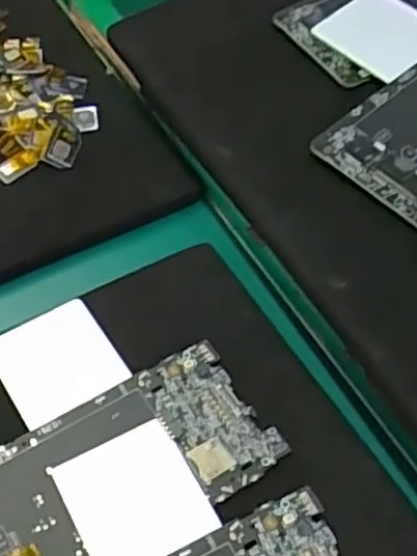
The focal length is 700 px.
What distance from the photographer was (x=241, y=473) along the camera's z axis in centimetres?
30.2

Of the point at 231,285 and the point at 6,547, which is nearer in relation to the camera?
the point at 6,547

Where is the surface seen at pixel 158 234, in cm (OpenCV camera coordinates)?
(-2.9, -2.4, 40.6)

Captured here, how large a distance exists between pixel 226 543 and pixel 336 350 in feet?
0.363

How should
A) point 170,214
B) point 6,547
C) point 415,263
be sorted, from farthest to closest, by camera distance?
1. point 170,214
2. point 415,263
3. point 6,547

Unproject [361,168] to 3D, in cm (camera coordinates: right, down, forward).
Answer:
(7.0, -4.9, 33.6)

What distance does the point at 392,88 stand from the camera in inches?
14.36

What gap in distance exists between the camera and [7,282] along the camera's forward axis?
378 millimetres

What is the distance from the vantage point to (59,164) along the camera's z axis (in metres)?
0.417

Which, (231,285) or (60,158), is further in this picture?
(60,158)

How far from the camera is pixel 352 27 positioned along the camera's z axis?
39.2 centimetres

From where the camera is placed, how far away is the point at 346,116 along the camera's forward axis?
35.2 centimetres

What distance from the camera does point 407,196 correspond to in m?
0.326

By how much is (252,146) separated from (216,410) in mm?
134

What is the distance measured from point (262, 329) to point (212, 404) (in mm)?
55

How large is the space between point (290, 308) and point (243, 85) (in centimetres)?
12.3

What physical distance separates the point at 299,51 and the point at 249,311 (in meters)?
0.146

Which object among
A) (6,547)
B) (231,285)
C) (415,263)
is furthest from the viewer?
(231,285)

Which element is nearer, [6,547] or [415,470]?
[6,547]

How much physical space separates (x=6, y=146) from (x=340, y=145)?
200 mm

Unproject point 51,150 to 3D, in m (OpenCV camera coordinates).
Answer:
(-0.093, -0.074, 0.418)

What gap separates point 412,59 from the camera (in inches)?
14.85

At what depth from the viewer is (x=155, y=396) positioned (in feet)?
1.054
